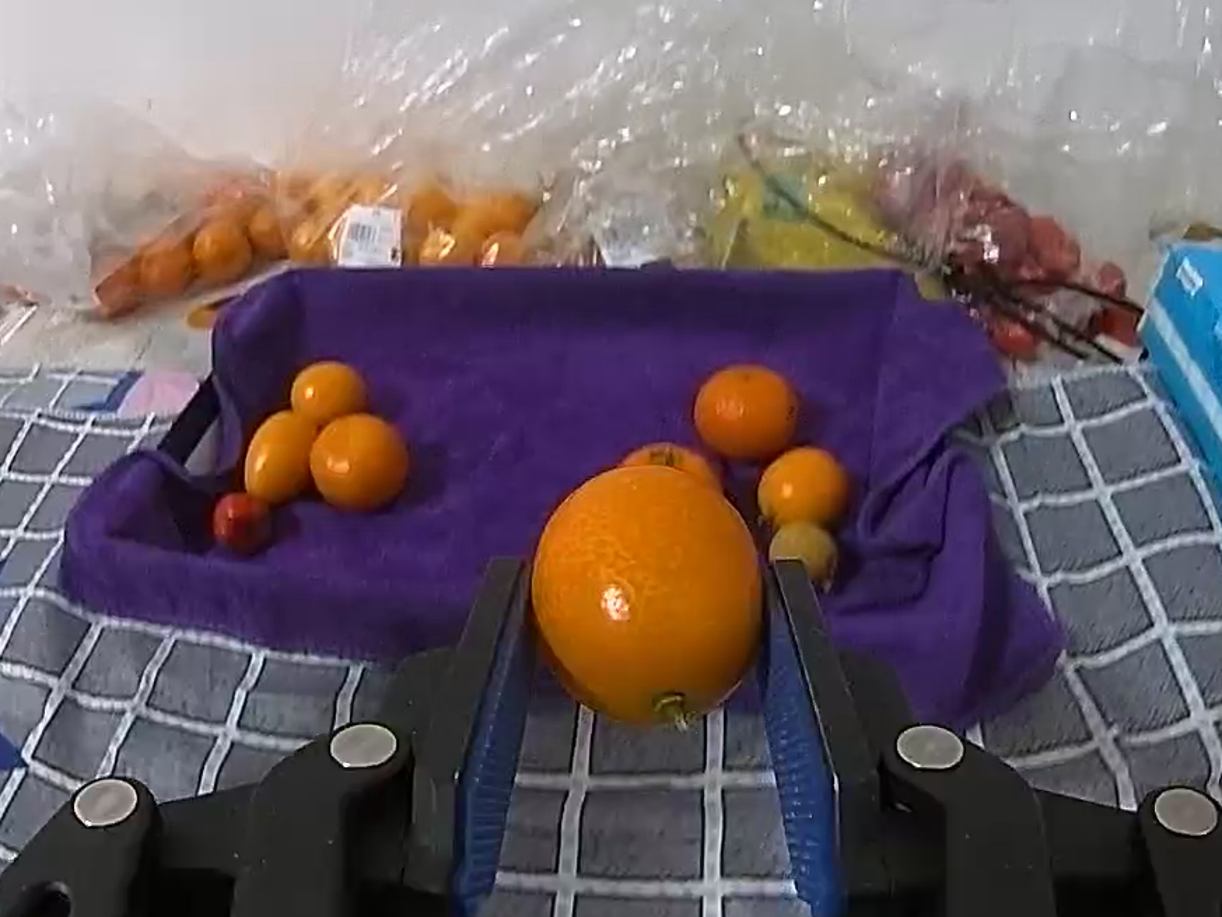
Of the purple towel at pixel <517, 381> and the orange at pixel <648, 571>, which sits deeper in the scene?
The purple towel.
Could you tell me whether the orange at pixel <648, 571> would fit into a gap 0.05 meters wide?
Yes.
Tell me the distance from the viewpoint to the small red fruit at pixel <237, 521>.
0.317 meters.
